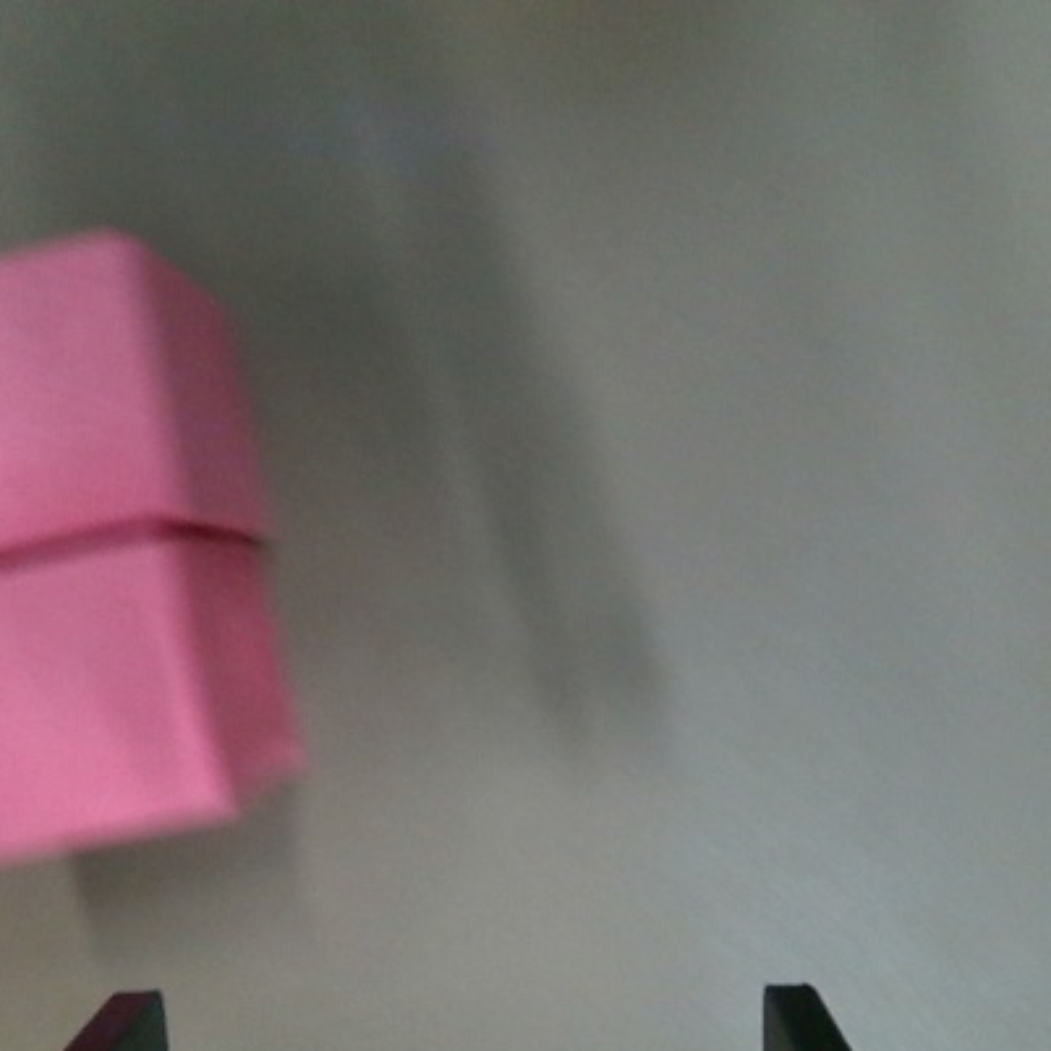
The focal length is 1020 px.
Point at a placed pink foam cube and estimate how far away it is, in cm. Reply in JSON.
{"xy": [53, 380], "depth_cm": 20.5}
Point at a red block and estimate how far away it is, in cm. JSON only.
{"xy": [100, 686], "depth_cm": 20.7}
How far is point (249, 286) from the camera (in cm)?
26.3
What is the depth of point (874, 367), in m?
0.26
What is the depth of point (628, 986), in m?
0.27
